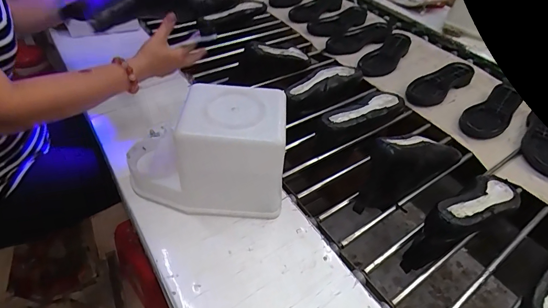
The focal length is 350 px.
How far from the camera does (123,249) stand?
1.147 meters

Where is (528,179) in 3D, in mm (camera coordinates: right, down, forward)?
(535, 54, 728)

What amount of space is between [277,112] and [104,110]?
0.419 meters

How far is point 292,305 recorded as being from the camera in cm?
46.1

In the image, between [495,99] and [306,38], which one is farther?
[306,38]

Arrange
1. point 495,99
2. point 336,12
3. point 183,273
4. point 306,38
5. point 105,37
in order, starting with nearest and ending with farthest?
point 183,273
point 495,99
point 105,37
point 306,38
point 336,12

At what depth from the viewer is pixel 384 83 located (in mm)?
957

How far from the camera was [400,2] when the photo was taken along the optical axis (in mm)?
1374

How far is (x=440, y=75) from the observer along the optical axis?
977 millimetres

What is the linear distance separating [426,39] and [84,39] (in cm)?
111.0

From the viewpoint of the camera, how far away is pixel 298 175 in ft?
2.236

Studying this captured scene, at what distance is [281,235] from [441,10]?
1.178 m

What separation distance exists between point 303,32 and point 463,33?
543 mm

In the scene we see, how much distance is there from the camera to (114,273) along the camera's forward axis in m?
1.252

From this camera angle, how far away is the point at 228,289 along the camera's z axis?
47.0 cm

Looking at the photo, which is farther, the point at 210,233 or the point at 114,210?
the point at 114,210

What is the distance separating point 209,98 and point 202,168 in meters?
0.103

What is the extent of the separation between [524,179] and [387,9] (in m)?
0.889

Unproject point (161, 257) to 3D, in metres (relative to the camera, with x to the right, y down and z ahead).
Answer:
(-0.162, 0.149, 0.498)

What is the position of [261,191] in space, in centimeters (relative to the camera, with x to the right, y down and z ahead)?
(-1.9, 5.6, 51.5)

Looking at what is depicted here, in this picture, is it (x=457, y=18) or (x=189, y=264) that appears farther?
(x=457, y=18)

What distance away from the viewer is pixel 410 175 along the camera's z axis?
63.4 centimetres

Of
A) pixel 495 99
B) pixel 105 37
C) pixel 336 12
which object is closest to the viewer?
pixel 495 99
